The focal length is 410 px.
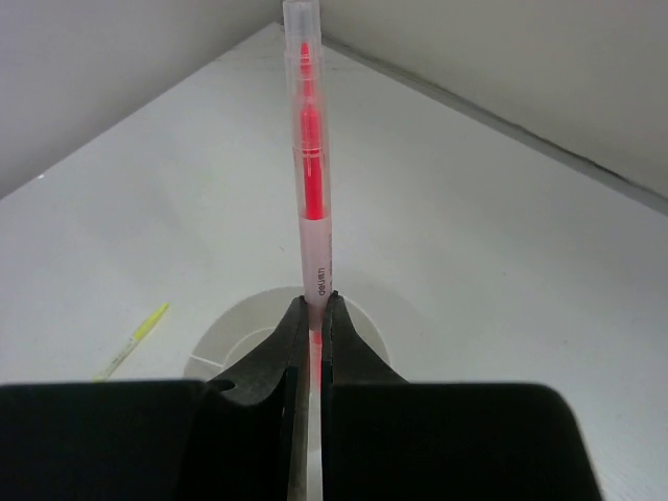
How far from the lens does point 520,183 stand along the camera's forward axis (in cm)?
42.6

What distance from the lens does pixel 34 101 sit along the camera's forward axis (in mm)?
589

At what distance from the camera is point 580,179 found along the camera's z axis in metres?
0.413

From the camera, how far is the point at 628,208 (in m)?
0.385

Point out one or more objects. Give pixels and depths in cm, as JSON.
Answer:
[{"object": "thin red pen", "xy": [309, 177], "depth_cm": 11.3}]

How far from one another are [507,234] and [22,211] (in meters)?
0.635

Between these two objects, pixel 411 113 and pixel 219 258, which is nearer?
pixel 219 258

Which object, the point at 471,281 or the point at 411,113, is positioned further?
the point at 411,113

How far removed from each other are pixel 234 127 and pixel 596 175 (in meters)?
0.448

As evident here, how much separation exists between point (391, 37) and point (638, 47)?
0.306 meters

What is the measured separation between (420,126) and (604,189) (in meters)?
0.211

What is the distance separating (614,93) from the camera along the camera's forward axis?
0.368 meters

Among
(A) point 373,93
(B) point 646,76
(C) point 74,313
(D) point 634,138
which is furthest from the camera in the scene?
(A) point 373,93

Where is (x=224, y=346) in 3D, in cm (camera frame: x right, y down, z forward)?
(-8.4, 7.0, 31.0)

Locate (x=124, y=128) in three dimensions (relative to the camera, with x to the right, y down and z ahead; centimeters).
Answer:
(-32.6, -19.2, 63.1)

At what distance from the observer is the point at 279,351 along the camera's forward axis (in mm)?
94

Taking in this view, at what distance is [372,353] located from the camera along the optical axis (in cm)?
9.3

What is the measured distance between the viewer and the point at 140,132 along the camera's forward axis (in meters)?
0.618
